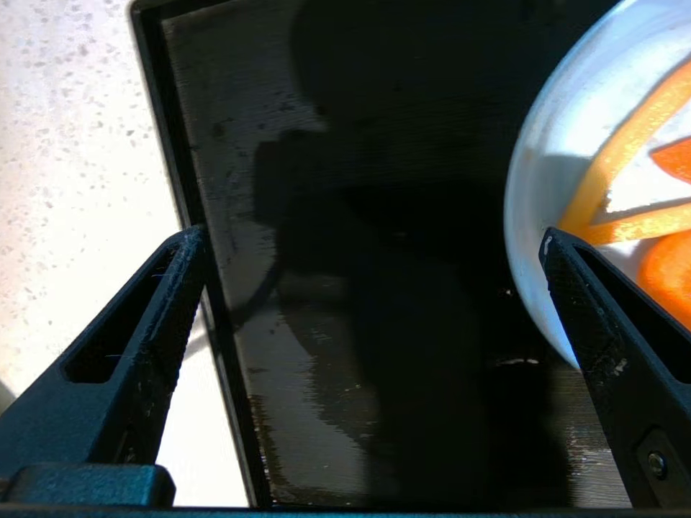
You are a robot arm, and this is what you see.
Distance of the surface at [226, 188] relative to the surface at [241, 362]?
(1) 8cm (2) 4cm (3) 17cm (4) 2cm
(1)
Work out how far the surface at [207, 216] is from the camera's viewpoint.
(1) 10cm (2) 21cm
(2)
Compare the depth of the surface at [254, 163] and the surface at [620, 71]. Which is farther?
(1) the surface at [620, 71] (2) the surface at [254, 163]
(2)
